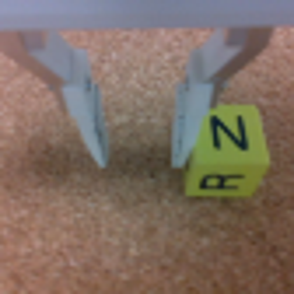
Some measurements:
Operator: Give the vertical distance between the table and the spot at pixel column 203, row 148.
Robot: About 1.4 in.
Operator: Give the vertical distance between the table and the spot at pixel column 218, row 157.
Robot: About 1.4 in.
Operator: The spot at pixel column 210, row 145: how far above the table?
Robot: About 1.4 in.
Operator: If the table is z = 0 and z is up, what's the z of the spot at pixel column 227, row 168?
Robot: About 1.2 in.
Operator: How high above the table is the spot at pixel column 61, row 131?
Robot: About 0.0 in.
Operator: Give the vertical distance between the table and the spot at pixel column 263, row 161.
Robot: About 1.4 in.
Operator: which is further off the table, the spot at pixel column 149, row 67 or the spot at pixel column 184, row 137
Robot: The spot at pixel column 184, row 137.
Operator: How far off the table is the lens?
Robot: About 6.8 in.
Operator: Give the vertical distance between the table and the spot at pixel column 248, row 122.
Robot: About 1.5 in.
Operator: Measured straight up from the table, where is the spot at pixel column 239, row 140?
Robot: About 1.4 in.
